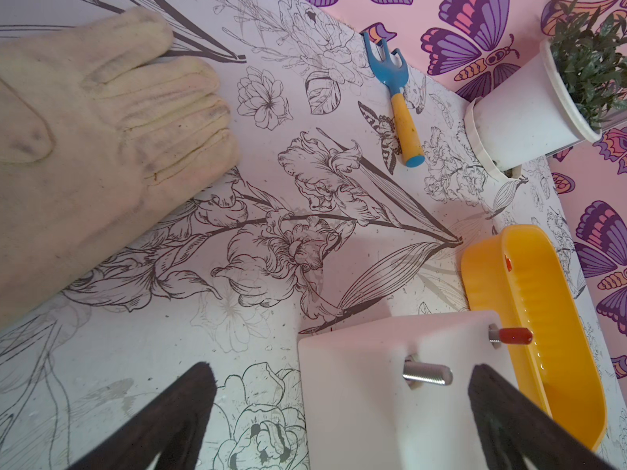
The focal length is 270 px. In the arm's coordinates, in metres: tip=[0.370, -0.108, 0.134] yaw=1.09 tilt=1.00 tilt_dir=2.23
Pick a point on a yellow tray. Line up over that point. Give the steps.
Yellow tray: pixel (523, 289)
Going straight down, the gripper lands at: (249, 364)
Error right in the picture ≈ 0.408 m
Error up in the picture ≈ 0.088 m
Picture right, in the arm's axes = (cos(yaw), sin(yaw)) = (cos(1.09), sin(1.09)) = (0.462, 0.887)
Picture up, in the arm's axes = (-sin(yaw), cos(yaw)) = (-0.887, 0.462)
Move = error right * picture right + error up * picture up = 0.408 * (0.462, 0.887) + 0.088 * (-0.887, 0.462) = (0.110, 0.403) m
Target = tip + move = (0.370, -0.108) + (0.110, 0.403) = (0.480, 0.295) m
Length of the move = sqrt(0.110^2 + 0.403^2) = 0.418 m
Lined up to begin with (within 0.02 m)? 0.418 >= 0.02, so no
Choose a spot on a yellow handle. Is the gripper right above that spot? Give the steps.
Yellow handle: pixel (413, 156)
Going straight down, the gripper lands at: (249, 364)
Error right in the picture ≈ 0.168 m
Error up in the picture ≈ 0.219 m
Picture right, in the arm's axes = (cos(yaw), sin(yaw)) = (cos(1.09), sin(1.09)) = (0.462, 0.887)
Picture up, in the arm's axes = (-sin(yaw), cos(yaw)) = (-0.887, 0.462)
Move = error right * picture right + error up * picture up = 0.168 * (0.462, 0.887) + 0.219 * (-0.887, 0.462) = (-0.117, 0.250) m
Target = tip + move = (0.370, -0.108) + (-0.117, 0.250) = (0.253, 0.142) m
Length of the move = sqrt((-0.117)^2 + 0.250^2) = 0.276 m
Lined up (within 0.02 m)? 0.276 >= 0.02, so no
